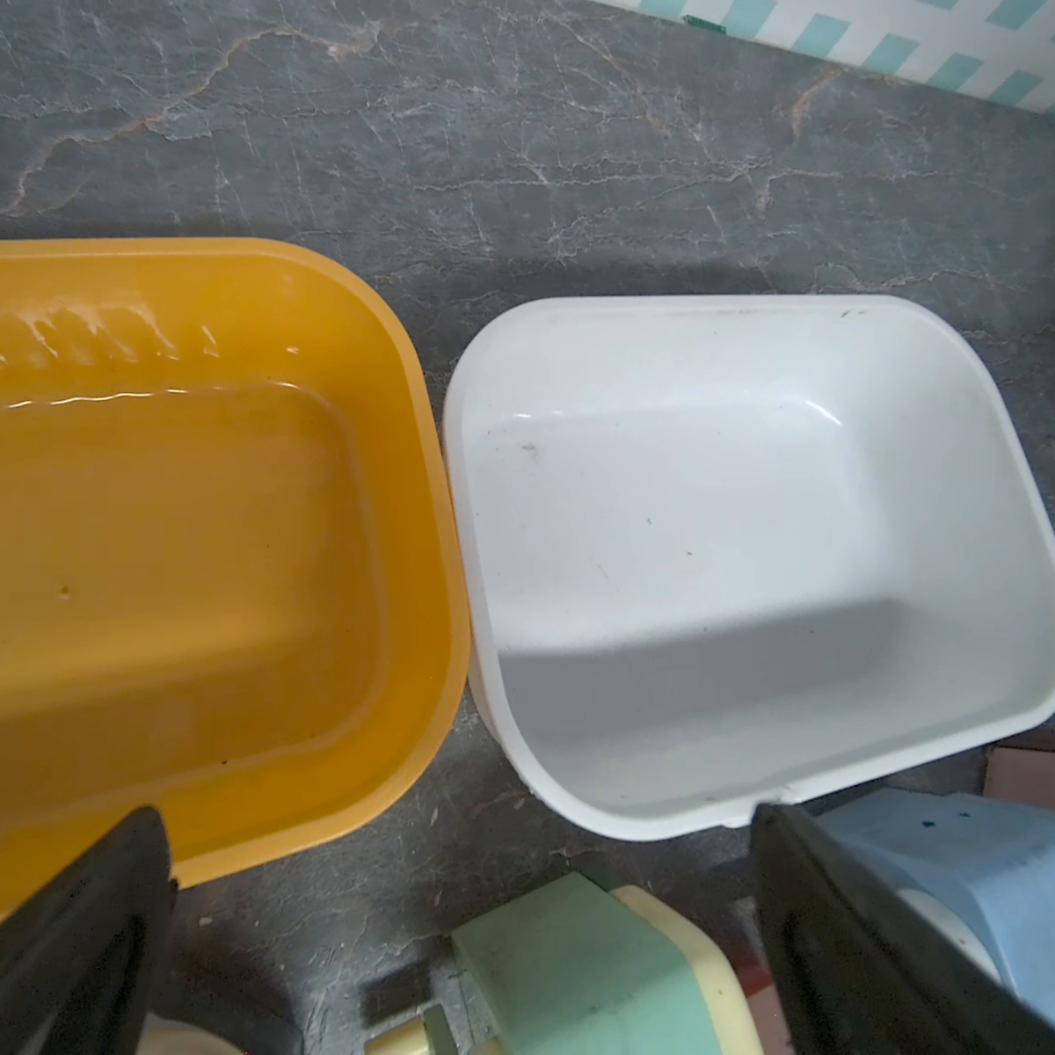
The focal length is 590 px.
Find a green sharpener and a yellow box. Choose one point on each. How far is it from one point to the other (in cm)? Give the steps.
Green sharpener: at (579, 969), depth ≈ 15.5 cm
Yellow box: at (12, 564), depth ≈ 20.0 cm
Difference in the image plane ≈ 20.6 cm
Depth difference = 20.0 − 15.5 = 4.5 cm
Total distance = √(difference in the image plane² + depth difference²) = √(20.6² + 4.5²) = 21.1 cm
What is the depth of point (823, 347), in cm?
25.8
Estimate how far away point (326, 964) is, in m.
0.196
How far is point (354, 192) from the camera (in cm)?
27.4
